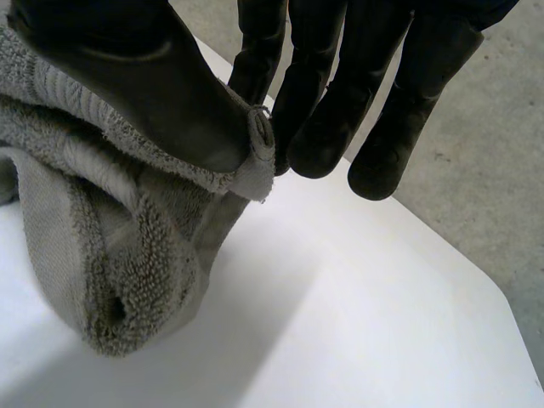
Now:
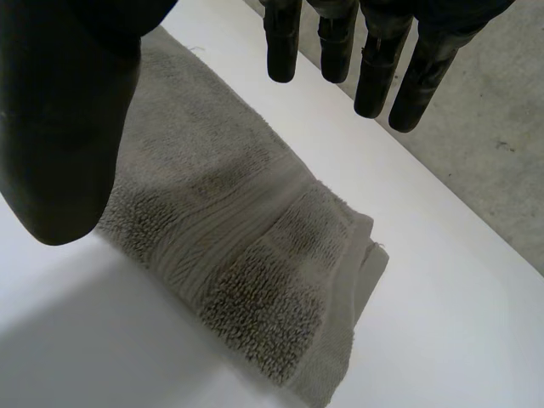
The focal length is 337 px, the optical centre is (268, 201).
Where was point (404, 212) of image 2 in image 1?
[350, 216]
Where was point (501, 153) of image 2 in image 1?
[439, 164]
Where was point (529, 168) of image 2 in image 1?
[465, 176]
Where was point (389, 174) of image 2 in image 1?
[337, 185]
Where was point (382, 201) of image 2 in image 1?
[328, 206]
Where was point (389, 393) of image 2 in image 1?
[327, 371]
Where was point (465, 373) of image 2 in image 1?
[408, 356]
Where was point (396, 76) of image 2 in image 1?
hidden
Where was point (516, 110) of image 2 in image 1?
[446, 124]
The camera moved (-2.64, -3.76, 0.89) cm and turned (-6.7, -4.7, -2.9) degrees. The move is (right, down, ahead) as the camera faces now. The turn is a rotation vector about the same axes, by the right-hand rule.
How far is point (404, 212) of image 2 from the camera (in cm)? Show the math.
Match in image 1: (350, 216)
Lens distortion: small
Corrected for the turn = (350, 216) rotated by (6.7, 4.7, 2.9) degrees = (380, 181)
Parallax in y = 181 - 212 = -31 px
Pixels from centre = 181 - 201 = -20 px
Depth = (focal length × move down - pixels from centre × move ahead) / parallax = (337 × (-3.76) - (-20) × 0.89) / (-31) = (-1267.12 - (-17.8)) / (-31) = -1249.32 / (-31) = 40.3 cm
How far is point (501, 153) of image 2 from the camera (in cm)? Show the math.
Match in image 1: (439, 164)
Lens distortion: small
Corrected for the turn = (439, 164) rotated by (6.7, 4.7, 2.9) degrees = (482, 131)
Parallax in y = 131 - 153 = -22 px
Pixels from centre = 131 - 201 = -70 px
Depth = (focal length × move down - pixels from centre × move ahead) / parallax = (337 × (-3.76) - (-70) × 0.89) / (-22) = (-1267.12 - (-62.3)) / (-22) = -1204.82 / (-22) = 54.8 cm
